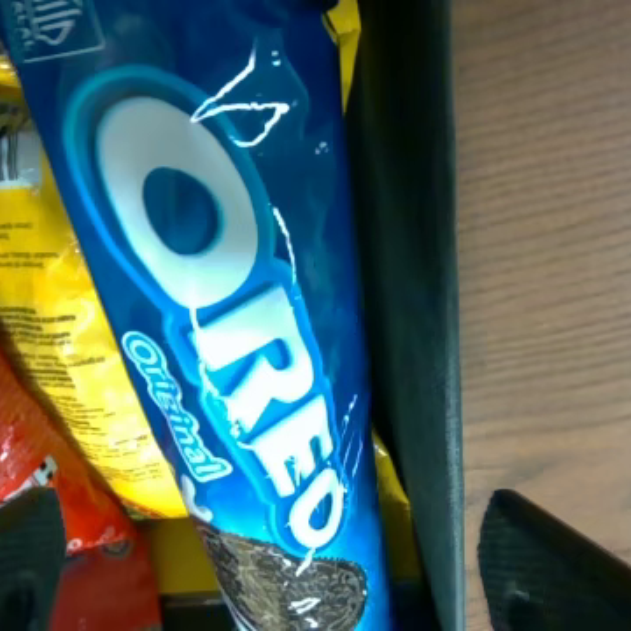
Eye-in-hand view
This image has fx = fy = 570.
Question: Which horizontal direction in the camera image points from the yellow packet near 23,270 toward the blue Oreo pack: right or left?
Answer: right

Question: Hauling the yellow packet near 23,270 over to the blue Oreo pack, which side of the yellow packet near 23,270 is the leading side, right or left?
Answer: right

Question: After mirroring the image top-to-bottom, which would appear higher, the blue Oreo pack or the yellow packet near 23,270?
Answer: the yellow packet

